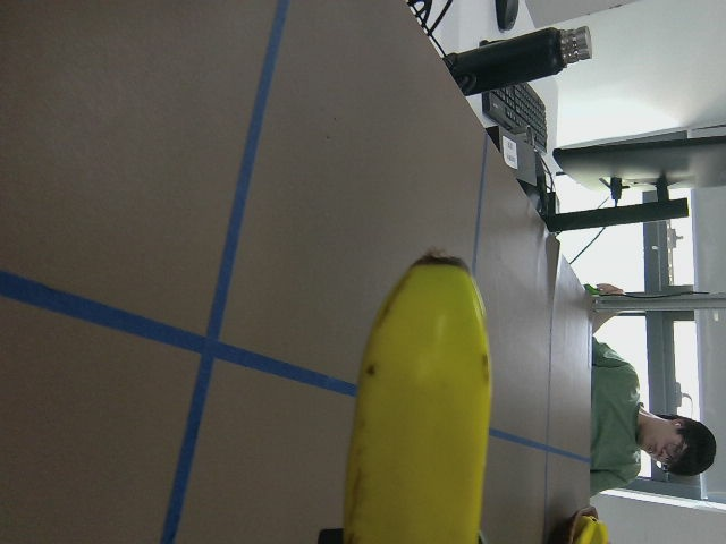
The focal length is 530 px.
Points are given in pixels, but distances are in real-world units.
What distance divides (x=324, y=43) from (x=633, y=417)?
1.97m

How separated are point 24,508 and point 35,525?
0.033 feet

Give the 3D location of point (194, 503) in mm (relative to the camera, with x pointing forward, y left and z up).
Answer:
(301, 96, -131)

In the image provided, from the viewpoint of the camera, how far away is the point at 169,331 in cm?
29.2

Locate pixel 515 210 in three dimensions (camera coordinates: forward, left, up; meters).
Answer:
(0.835, -0.242, 0.102)

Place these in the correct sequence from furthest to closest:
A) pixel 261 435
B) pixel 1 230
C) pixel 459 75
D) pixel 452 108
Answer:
pixel 459 75 > pixel 452 108 > pixel 261 435 > pixel 1 230

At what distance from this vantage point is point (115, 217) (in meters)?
0.27

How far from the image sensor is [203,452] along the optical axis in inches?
12.11

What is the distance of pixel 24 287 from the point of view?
0.755 ft

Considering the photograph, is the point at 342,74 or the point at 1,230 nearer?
the point at 1,230

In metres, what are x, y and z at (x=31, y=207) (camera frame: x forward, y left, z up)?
(0.233, 0.148, 0.030)

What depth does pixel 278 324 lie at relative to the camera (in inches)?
14.36

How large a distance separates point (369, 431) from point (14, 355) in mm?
180

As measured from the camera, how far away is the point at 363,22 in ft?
1.55

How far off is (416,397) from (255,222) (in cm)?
25.0

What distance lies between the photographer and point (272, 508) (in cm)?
35.3

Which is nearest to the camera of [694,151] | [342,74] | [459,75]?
[342,74]

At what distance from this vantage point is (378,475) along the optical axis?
0.12 m

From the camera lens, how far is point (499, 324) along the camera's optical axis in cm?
75.4

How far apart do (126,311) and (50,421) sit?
0.201 feet

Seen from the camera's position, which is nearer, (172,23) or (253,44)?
(172,23)

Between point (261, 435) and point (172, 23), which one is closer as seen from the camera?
point (172, 23)

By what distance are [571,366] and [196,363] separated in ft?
3.23
